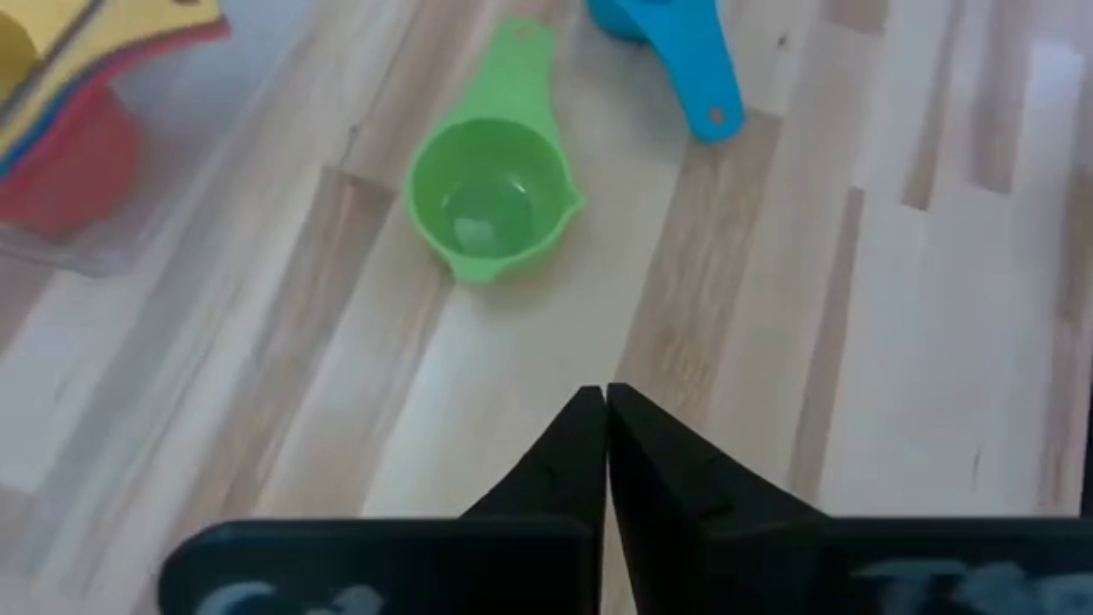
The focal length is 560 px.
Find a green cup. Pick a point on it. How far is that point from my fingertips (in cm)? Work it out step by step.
Where the fingertips would meet: pixel (603, 409), depth: about 11.0 cm
Green cup: pixel (496, 202), depth: about 27.8 cm
Forward = object depth - fingertip depth = 27.8 - 11.0 = 16.8 cm
Right of the fingertips: about -3.8 cm
Down from the fingertips: about -7.5 cm
Total distance = sqrt(forward^2 + right^2 + down^2) = sqrt(16.8^2 + (-3.8)^2 + (-7.5)^2) = 18.8 cm
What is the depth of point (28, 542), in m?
0.23
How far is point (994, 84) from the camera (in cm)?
32.1
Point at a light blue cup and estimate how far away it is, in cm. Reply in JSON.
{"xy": [701, 84], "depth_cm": 27.4}
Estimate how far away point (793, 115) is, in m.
0.30
